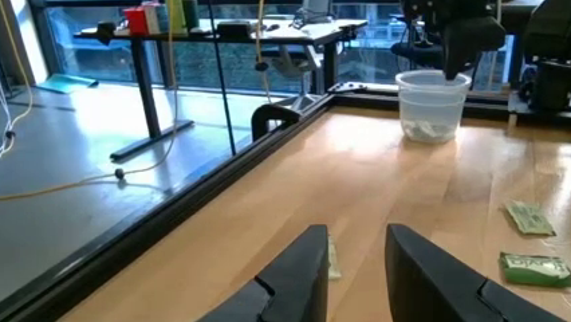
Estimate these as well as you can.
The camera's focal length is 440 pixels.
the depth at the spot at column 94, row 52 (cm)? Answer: Its depth is about 452.6 centimeters.
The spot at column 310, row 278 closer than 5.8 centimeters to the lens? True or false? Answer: false
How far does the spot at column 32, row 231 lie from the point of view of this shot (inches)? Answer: 89.5 inches, roughly.
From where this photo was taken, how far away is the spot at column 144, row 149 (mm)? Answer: 3194 millimeters.
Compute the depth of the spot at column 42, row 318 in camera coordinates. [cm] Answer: The camera is 33.5 centimeters from the spot at column 42, row 318.
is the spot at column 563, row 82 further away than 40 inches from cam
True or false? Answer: false
